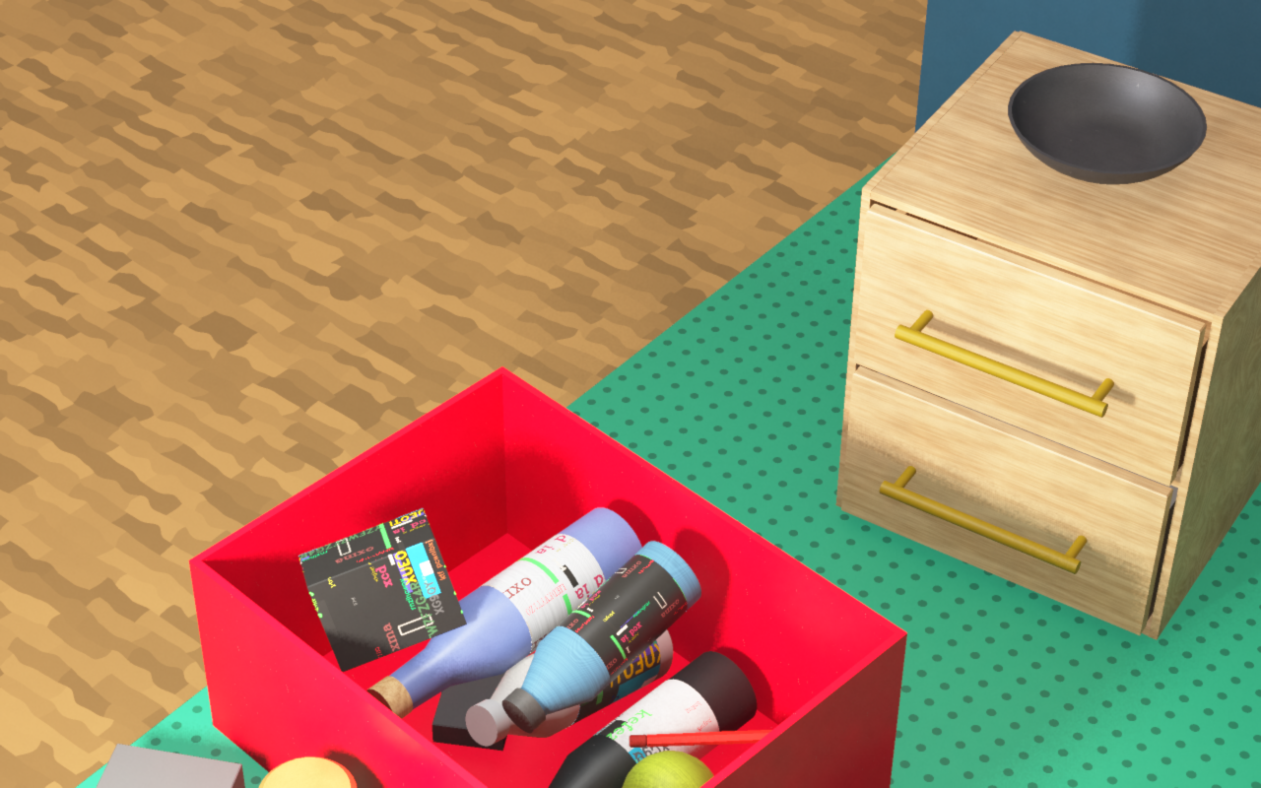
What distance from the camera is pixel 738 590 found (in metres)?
1.81

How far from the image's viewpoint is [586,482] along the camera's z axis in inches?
74.56

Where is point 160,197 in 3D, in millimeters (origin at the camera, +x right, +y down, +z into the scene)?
(-638, -266, 3404)

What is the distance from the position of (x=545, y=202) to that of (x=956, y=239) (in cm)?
163.6

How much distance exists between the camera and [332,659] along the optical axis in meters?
1.91

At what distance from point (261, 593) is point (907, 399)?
0.51 metres

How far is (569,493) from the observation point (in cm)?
191.9

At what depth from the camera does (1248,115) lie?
75.58 inches

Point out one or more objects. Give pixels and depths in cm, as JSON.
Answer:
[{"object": "box", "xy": [381, 590], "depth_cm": 172.0}, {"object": "pencil", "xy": [696, 739], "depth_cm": 176.1}]

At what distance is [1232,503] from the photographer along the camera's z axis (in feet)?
6.57

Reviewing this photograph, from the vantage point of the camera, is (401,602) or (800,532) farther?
(800,532)

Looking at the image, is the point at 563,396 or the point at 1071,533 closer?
the point at 1071,533

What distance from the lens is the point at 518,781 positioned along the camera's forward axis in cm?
181.7

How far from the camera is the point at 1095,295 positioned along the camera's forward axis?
176.4 cm

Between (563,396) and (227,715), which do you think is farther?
(563,396)

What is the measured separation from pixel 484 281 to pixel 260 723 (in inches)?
60.05

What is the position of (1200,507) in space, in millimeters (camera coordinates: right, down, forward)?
(431, 86, 1897)

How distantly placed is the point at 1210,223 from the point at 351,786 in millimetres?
731
